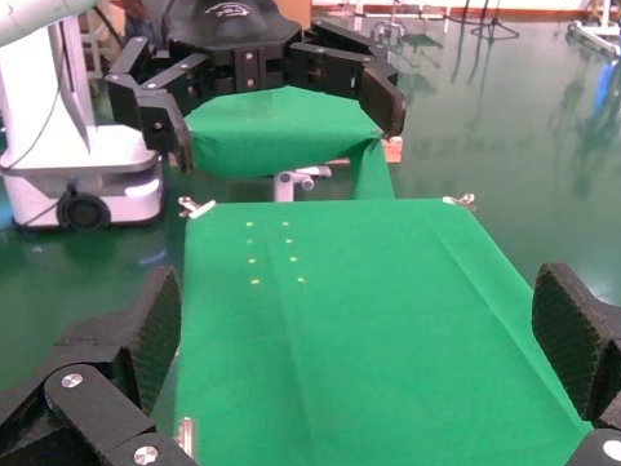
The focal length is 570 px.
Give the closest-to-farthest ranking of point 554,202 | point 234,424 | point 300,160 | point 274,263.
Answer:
point 234,424, point 274,263, point 300,160, point 554,202

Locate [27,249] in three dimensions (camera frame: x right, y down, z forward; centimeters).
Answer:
(-98.7, 5.9, 197.9)

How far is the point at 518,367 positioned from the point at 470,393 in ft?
0.29

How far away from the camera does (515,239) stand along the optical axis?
213.7cm

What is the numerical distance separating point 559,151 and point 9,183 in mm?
2433

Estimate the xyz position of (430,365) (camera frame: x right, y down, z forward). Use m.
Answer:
(0.166, 0.183, 0.768)

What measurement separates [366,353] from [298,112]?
985mm

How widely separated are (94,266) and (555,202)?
1.84 metres

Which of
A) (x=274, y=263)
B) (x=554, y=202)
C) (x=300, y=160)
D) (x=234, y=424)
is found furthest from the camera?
(x=554, y=202)

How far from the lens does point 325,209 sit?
1.14 m

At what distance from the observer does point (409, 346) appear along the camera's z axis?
801 millimetres

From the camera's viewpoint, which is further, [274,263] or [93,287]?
[93,287]

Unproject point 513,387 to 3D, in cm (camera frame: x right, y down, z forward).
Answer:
(26.9, 20.6, 73.4)

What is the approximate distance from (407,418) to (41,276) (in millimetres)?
1532

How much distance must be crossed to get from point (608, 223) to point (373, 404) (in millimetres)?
1890

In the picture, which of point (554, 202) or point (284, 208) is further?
point (554, 202)

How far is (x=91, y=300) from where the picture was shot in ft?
5.79

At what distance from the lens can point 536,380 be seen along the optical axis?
2.438 feet

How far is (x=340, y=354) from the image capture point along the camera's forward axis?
784 mm

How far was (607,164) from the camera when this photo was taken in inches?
104.32

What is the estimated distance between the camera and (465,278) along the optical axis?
0.94m

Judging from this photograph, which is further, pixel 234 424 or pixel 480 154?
pixel 480 154

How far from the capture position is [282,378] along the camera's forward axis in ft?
2.43
